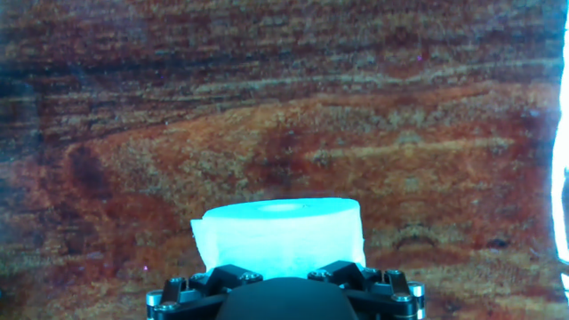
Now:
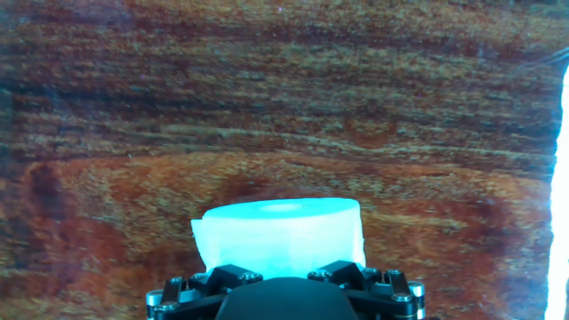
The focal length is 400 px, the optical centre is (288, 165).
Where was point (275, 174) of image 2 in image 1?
[313, 120]
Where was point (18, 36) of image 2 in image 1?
[34, 18]
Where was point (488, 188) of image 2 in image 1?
[530, 100]
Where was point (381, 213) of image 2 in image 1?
[427, 143]
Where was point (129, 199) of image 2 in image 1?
[173, 167]
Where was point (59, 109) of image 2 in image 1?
[87, 86]
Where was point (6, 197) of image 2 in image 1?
[48, 184]
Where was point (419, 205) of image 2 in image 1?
[463, 128]
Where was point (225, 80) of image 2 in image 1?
[248, 30]
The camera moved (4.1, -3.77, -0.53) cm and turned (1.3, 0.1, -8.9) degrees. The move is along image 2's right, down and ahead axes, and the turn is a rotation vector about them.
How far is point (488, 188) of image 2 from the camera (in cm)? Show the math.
Same point in image 1: (530, 100)
Lens distortion: small
With the camera's turn undone = (530, 100) rotated by (-1.3, -0.1, 8.9) degrees = (535, 147)
Disparity in x = 535 - 488 = 47 px
Pixels from centre = 535 - 288 = 247 px
Depth = (focal length * move right - pixels from centre * move ahead) / disparity = (400 * 4.1 - 247 * (-0.53)) / 47 = (1640 - (-130.91)) / 47 = 1770.91 / 47 = 37.7 cm
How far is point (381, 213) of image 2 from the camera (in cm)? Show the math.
Same point in image 1: (427, 143)
Lens distortion: small
With the camera's turn undone = (427, 143) rotated by (-1.3, -0.1, 8.9) degrees = (427, 174)
Disparity in x = 427 - 381 = 46 px
Pixels from centre = 427 - 288 = 139 px
Depth = (focal length * move right - pixels from centre * move ahead) / disparity = (400 * 4.1 - 139 * (-0.53)) / 46 = (1640 - (-73.67)) / 46 = 1713.67 / 46 = 37.3 cm
